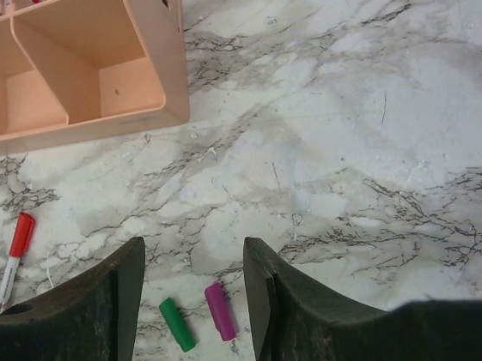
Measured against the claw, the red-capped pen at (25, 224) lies left.
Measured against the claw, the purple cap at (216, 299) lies right.
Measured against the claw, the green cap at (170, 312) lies left.
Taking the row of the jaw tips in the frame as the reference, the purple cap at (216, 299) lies below it.
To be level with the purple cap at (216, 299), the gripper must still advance 2.1 centimeters.
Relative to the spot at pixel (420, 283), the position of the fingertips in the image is higher.
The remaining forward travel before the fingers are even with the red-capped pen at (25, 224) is 10.3 centimeters.
